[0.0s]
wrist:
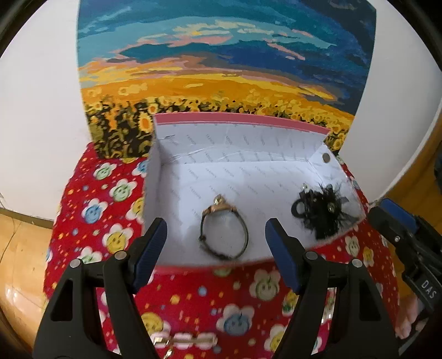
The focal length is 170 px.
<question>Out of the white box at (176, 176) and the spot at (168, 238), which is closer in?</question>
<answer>spot at (168, 238)</answer>
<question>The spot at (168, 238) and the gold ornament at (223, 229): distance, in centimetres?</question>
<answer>6.7</answer>
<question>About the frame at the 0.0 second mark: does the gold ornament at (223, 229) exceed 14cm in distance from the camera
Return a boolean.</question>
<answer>true</answer>
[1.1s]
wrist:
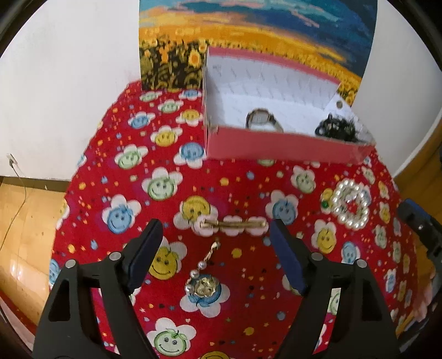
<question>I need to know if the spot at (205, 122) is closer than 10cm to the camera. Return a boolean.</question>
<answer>false</answer>
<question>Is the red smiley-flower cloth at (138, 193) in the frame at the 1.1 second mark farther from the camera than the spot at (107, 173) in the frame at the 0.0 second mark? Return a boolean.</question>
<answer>false</answer>
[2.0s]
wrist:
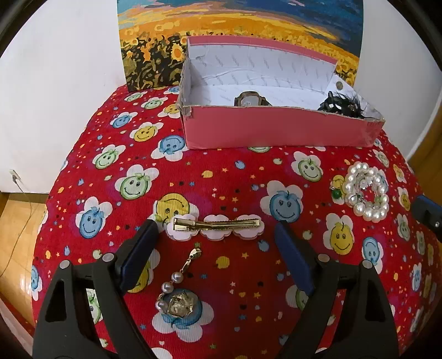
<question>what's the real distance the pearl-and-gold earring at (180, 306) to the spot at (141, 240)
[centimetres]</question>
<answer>4.9</answer>
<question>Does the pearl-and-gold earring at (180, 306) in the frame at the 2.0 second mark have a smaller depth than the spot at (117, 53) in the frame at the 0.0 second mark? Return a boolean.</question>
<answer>true</answer>
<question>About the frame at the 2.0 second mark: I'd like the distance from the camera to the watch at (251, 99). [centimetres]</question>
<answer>19.0</answer>
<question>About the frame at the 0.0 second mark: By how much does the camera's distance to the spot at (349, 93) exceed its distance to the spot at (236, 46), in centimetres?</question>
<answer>4.7</answer>
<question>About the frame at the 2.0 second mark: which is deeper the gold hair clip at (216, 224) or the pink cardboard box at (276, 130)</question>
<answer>pink cardboard box</answer>
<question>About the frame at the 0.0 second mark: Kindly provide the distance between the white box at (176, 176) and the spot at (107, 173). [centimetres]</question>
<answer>11.8</answer>
